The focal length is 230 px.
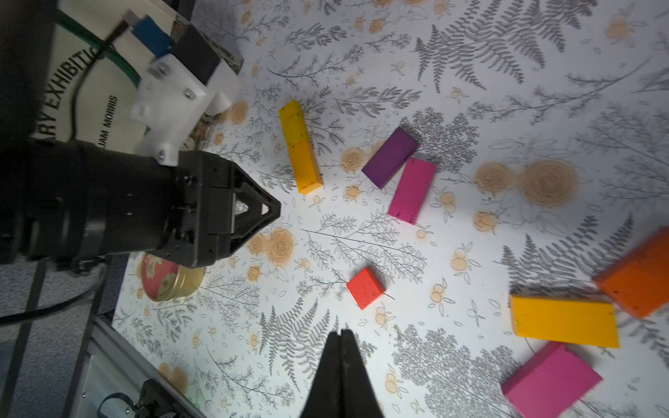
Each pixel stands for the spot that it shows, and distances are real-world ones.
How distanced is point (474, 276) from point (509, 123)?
0.139 m

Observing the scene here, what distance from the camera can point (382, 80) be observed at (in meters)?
0.284

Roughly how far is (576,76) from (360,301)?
0.275m

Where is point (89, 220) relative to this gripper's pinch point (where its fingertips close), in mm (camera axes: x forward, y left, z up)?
(22, 124, 46)

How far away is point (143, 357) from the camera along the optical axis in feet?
1.343

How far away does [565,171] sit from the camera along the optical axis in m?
0.200

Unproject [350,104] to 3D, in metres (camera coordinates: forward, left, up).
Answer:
(0.298, -0.017, 0.126)

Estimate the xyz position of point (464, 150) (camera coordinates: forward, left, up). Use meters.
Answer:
(0.236, -0.128, 0.056)

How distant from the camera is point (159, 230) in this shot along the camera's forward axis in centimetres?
14.8

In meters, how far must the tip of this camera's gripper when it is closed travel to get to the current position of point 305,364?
0.223

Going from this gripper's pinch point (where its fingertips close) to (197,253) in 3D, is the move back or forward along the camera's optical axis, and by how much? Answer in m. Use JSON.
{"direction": "forward", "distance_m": 0.050}

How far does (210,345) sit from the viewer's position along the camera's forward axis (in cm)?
34.7

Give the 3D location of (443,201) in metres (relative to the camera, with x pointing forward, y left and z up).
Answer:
(0.238, -0.108, 0.008)

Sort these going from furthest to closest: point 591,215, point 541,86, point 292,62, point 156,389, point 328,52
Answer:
point 156,389, point 292,62, point 328,52, point 541,86, point 591,215

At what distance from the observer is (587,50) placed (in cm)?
20.4

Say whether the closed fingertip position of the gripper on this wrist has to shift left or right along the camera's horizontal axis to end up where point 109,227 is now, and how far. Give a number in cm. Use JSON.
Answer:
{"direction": "left", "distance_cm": 12.3}

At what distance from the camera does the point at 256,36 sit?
15.30 inches

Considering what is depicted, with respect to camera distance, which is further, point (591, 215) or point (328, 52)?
point (328, 52)

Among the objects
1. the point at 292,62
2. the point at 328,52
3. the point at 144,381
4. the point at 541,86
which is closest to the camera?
the point at 541,86

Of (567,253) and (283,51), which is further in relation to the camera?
(283,51)

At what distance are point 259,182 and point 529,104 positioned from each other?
32.7 cm

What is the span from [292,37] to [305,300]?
1.165ft

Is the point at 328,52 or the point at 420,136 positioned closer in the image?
the point at 420,136

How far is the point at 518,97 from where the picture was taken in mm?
222

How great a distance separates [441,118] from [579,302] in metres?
0.186

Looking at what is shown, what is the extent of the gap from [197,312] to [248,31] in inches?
17.29

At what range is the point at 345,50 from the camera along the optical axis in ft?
1.020
